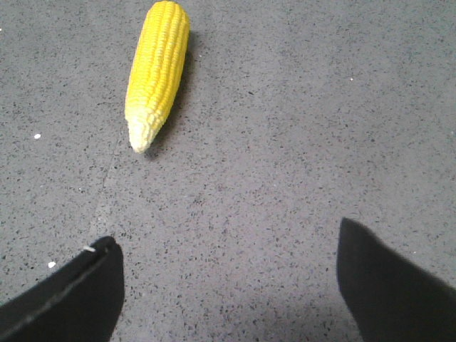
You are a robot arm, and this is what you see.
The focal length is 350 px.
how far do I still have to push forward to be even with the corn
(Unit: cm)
About 23.5 cm, forward only.
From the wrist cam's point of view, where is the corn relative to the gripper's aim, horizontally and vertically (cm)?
6.7 cm left and 3.9 cm up, then it's aligned.
